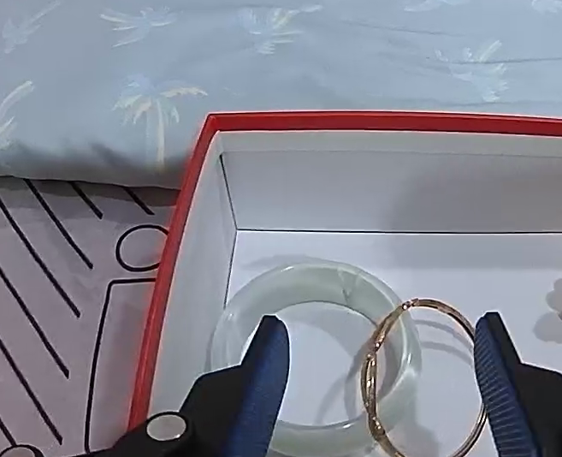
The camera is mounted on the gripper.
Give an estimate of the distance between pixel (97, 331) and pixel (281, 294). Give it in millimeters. About 77 millimeters apart.
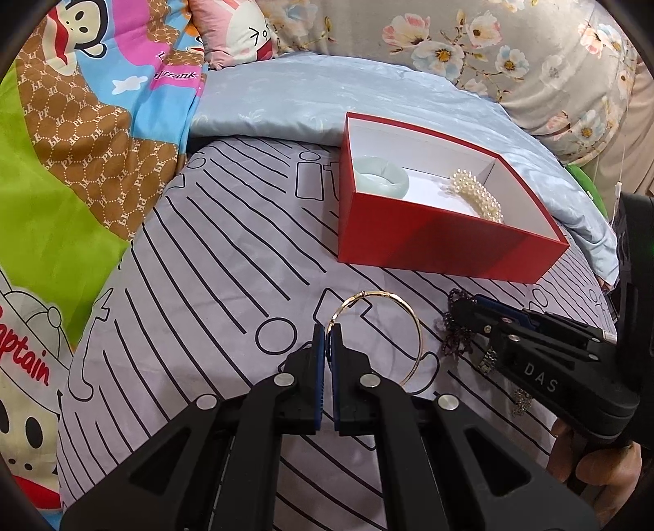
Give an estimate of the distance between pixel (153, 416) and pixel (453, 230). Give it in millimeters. About 230 millimeters apart.
